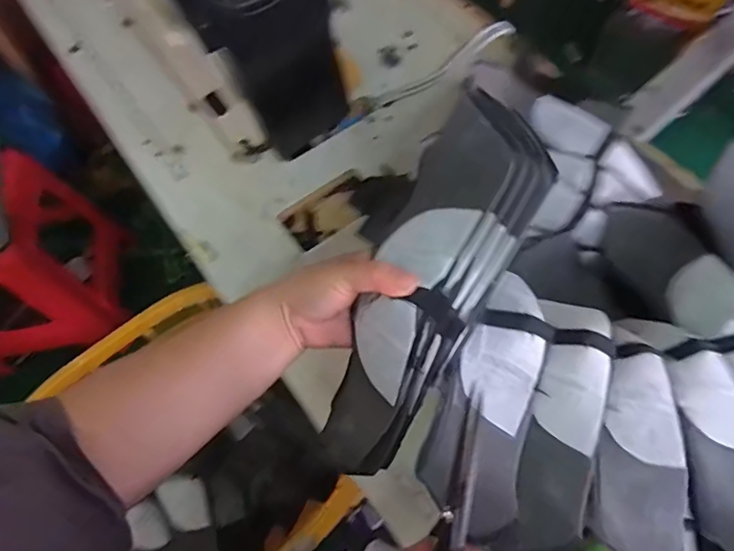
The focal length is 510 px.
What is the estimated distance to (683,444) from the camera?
0.364 m

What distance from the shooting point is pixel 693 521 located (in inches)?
13.65

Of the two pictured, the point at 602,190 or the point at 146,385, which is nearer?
the point at 146,385

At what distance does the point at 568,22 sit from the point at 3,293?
2242 mm

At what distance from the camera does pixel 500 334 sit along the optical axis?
36.8cm

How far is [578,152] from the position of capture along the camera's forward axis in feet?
1.693

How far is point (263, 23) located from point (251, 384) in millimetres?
361

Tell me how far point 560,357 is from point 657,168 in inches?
14.95

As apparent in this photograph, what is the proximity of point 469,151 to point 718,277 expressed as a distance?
250mm

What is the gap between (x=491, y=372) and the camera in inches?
14.33

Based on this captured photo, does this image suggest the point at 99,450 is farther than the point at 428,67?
No

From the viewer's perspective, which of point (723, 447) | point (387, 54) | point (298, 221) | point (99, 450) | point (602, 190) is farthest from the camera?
point (387, 54)

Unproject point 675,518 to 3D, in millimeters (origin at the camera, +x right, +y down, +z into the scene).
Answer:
(213, 168, 349)

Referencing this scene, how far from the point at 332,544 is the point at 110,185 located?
4.424ft

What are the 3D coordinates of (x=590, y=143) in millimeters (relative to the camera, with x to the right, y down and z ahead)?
(226, -134, 513)

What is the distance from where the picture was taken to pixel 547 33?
6.935 ft

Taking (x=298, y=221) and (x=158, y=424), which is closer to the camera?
(x=158, y=424)

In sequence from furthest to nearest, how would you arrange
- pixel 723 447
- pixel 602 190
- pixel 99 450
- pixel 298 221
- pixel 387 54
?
pixel 387 54 > pixel 298 221 > pixel 602 190 > pixel 723 447 > pixel 99 450

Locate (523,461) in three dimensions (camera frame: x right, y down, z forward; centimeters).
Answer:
(11.1, 13.2, 35.8)

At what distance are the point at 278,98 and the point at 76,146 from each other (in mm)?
1265

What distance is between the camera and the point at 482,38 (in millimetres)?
731

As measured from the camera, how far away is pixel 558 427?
363mm

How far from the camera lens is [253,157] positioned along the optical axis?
0.740m
